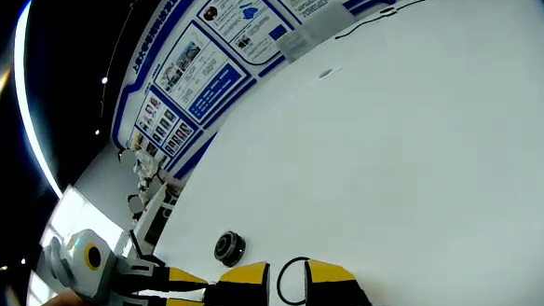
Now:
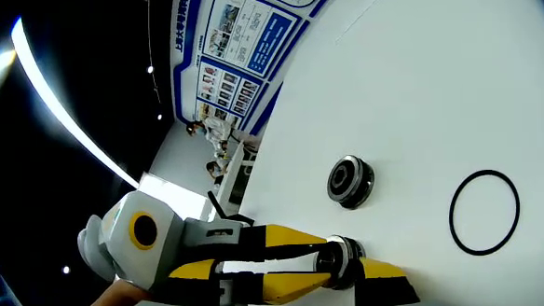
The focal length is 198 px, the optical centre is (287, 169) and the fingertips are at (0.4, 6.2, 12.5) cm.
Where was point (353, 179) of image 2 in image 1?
[229, 247]
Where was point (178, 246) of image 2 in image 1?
[111, 272]
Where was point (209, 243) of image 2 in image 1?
[133, 274]
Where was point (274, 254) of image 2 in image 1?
[174, 287]
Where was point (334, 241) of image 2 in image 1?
[213, 284]
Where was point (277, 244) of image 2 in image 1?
[175, 280]
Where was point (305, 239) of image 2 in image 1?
[194, 279]
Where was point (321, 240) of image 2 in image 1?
[204, 281]
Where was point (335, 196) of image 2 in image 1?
[217, 256]
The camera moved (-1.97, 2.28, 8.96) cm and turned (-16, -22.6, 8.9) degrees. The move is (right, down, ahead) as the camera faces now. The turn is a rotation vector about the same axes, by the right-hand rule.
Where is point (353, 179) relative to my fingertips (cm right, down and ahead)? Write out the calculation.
Same point in image 1: (229, 247)
Lens distortion: too large to triangulate
Estimated depth ≈ 14.8 cm
Right of the camera ≈ 5.2 cm
Down from the camera ≈ 0.8 cm
From the fingertips = (right, down, depth) - fingertips = (5.2, 0.8, 14.8) - (0.4, 6.2, 12.5) = (4.8, -5.4, 2.3) cm
Would the fingertips close on that exact spot? no
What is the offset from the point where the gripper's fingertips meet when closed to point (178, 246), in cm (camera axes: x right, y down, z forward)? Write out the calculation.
Same point in image 1: (111, 272)
Lens distortion: too large to triangulate
Estimated depth ≈ 14.2 cm
Right of the camera ≈ -9.3 cm
Down from the camera ≈ 6.6 cm
From the fingertips = (right, down, depth) - fingertips = (-9.3, 6.6, 14.2) - (0.4, 6.2, 12.5) = (-9.7, 0.4, 1.7) cm
Would the fingertips close on that exact spot? no
